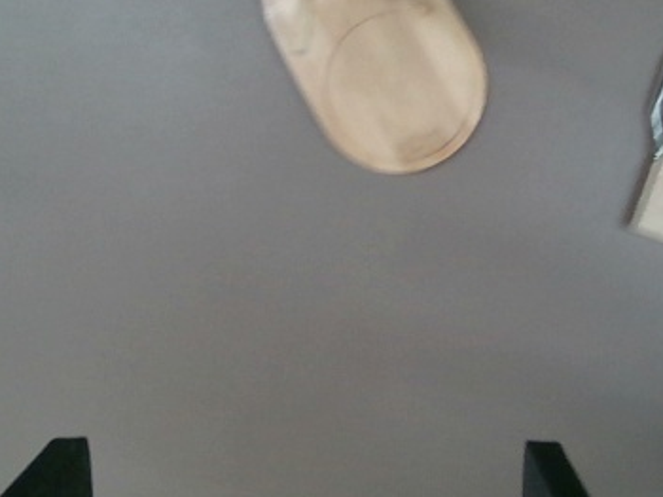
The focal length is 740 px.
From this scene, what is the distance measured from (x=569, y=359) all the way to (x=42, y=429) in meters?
0.453

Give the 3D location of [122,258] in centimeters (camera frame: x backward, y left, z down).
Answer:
(-61.6, 17.3, 0.8)

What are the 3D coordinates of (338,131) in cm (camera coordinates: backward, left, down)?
(-58.9, -0.6, -9.5)

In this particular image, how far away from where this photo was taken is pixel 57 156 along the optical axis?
1.979 feet

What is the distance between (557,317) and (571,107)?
6.95 inches

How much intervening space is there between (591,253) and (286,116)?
0.913 feet

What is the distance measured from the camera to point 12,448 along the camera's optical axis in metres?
0.643

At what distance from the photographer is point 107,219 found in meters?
0.611

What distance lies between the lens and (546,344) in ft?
2.044

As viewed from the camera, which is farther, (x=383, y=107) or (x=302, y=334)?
(x=302, y=334)

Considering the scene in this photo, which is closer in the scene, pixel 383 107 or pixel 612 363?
pixel 383 107

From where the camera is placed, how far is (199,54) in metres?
0.589

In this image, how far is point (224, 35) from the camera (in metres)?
0.586

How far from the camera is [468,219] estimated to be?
1.992ft

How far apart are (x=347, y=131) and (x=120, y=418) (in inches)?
12.19

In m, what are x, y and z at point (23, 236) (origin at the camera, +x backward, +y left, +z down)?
(-0.614, 0.254, -0.011)

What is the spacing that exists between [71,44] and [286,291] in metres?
0.266

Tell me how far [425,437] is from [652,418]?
0.647 ft

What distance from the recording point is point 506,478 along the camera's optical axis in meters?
0.643

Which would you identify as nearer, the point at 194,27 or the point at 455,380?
the point at 194,27

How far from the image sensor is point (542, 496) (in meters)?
0.137
